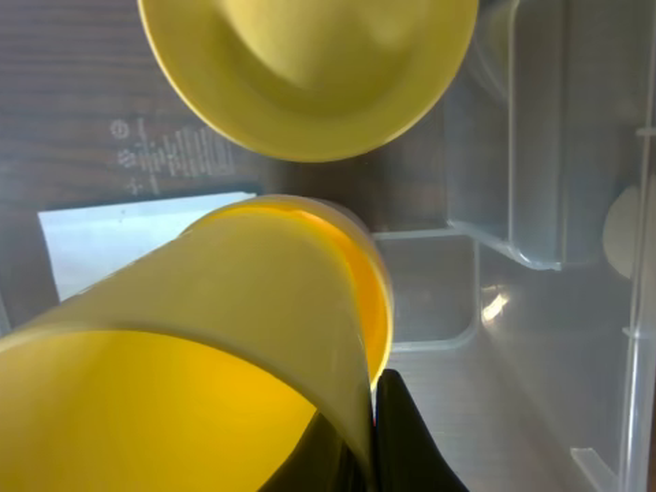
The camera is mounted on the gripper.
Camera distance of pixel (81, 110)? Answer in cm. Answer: It's about 23.9 cm away.
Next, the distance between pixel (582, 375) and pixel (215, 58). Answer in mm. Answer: Around 261 mm, point to point.
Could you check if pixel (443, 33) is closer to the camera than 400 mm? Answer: Yes
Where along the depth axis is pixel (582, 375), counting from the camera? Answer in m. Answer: It's about 0.253 m away.
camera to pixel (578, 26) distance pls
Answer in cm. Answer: It's roughly 13.2 cm from the lens.
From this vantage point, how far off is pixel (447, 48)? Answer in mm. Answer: Looks like 161 mm.
